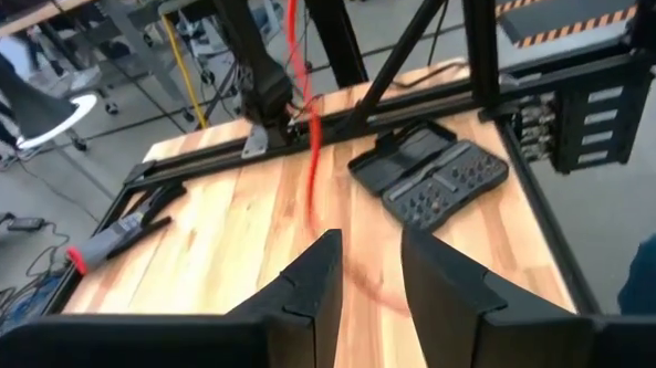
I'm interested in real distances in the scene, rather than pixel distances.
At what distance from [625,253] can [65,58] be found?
4.091 meters

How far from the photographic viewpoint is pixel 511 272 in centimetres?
38.0

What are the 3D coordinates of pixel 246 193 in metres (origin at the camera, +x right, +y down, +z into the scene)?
(-0.145, 0.018, 0.645)

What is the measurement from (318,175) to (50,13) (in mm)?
2802

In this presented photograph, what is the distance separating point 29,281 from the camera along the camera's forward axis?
83.02 inches

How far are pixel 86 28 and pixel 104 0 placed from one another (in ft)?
2.759

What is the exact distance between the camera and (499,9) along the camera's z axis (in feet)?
7.344

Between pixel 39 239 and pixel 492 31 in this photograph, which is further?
pixel 39 239

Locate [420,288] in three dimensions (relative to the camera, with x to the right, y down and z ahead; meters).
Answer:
(0.023, 0.026, 0.086)

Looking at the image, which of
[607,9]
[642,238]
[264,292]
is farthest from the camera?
[607,9]

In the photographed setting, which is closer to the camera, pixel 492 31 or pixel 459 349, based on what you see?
pixel 459 349

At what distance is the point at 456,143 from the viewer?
0.518 metres

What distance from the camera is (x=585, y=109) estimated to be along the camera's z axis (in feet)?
1.809

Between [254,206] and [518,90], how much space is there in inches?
18.35

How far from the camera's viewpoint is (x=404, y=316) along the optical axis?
391mm

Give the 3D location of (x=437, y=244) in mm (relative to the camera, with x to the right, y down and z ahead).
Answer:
(28, 16, 91)

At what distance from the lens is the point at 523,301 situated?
61mm

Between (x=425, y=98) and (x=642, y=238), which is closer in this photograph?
(x=425, y=98)

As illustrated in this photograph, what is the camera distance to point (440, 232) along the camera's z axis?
44.7 cm

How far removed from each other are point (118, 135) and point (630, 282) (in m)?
3.516

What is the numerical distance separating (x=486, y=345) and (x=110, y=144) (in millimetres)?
3569

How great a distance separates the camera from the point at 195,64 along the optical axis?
10.188 feet

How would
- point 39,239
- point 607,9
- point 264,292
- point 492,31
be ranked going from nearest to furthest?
point 264,292 < point 492,31 < point 607,9 < point 39,239
